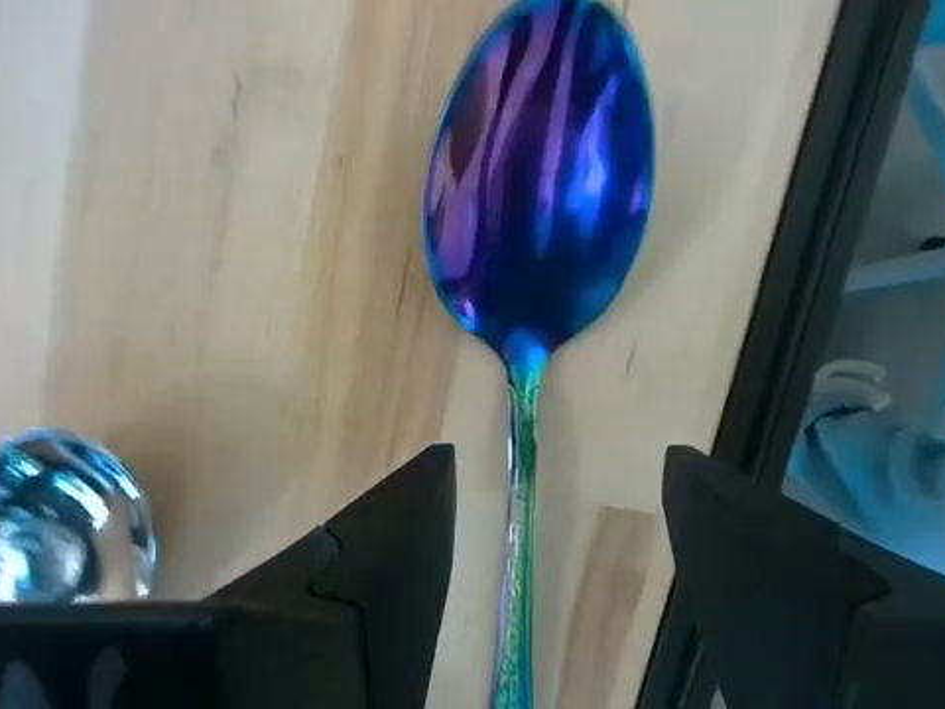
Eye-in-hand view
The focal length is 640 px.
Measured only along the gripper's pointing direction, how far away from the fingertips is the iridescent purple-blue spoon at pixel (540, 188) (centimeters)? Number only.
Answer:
2.2
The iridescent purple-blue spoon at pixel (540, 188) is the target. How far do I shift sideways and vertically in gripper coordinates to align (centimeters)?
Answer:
left: 0.4 / up: 4.5
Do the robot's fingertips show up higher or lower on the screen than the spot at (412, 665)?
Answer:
higher
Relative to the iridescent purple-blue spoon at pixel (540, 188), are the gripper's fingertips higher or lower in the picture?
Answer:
lower
